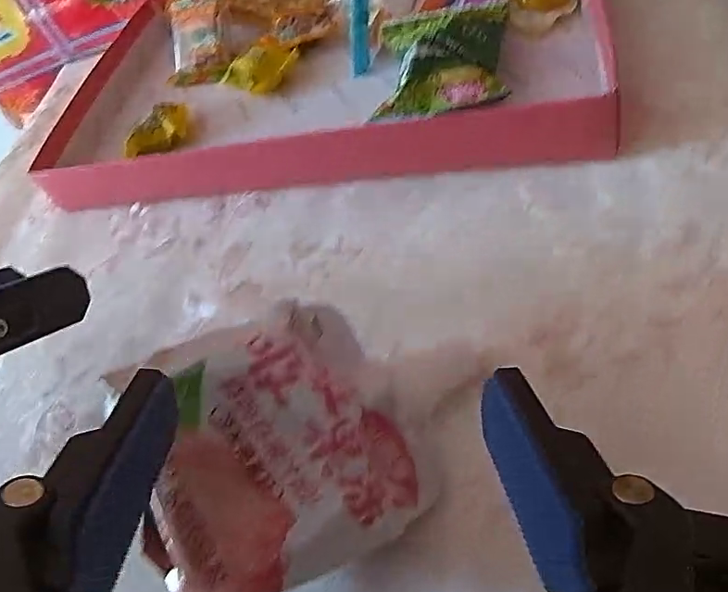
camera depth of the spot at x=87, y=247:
263 mm
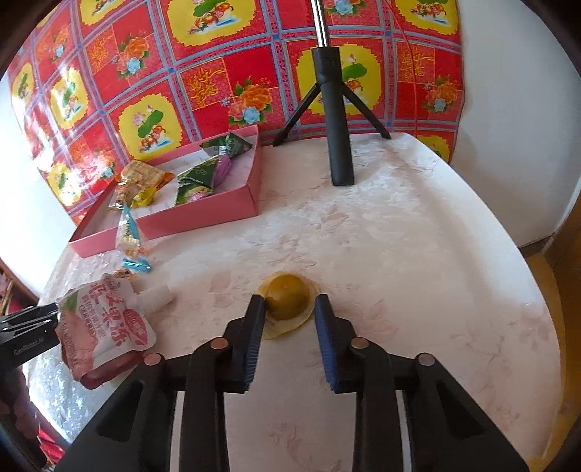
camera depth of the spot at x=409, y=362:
68 mm
